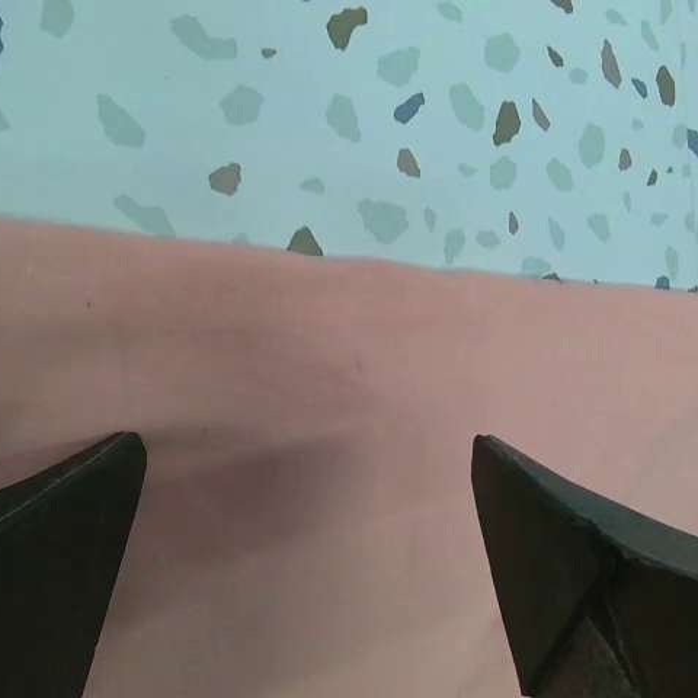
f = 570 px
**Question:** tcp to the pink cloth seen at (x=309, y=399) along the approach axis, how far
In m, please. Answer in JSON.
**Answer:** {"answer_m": 0.026}

